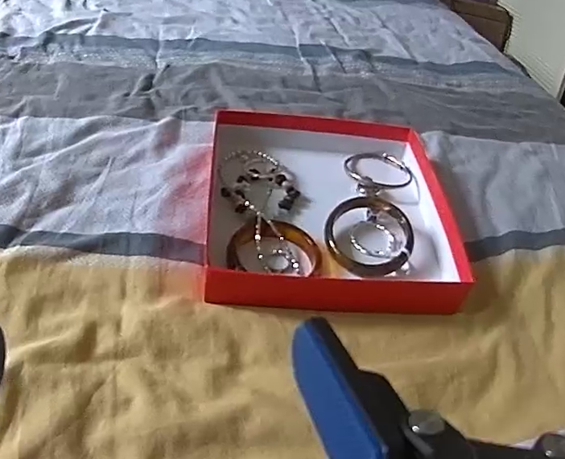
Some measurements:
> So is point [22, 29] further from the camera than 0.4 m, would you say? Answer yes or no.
yes
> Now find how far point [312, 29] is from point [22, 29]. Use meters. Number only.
0.493
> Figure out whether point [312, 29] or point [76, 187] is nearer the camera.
point [76, 187]
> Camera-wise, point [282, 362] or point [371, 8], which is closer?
point [282, 362]
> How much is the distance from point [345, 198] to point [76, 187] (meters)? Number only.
0.247
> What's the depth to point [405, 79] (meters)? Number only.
0.716
